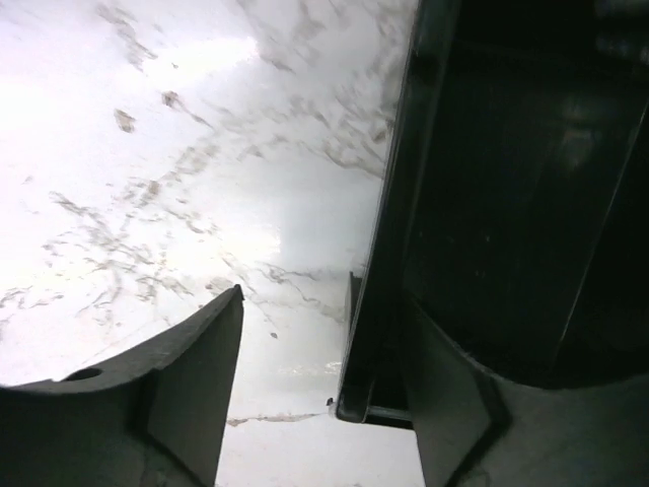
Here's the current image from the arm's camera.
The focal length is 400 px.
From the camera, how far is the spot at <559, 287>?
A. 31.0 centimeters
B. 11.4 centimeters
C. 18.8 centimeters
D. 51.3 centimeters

C. 18.8 centimeters

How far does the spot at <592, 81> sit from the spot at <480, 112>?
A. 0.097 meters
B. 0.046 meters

B. 0.046 meters

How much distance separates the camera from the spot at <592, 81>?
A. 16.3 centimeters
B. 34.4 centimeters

A. 16.3 centimeters

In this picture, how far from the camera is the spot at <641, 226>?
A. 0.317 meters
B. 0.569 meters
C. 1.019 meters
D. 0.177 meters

D. 0.177 meters

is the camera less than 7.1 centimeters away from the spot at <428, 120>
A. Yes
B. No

B. No

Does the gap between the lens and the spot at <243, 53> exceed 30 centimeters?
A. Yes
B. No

B. No

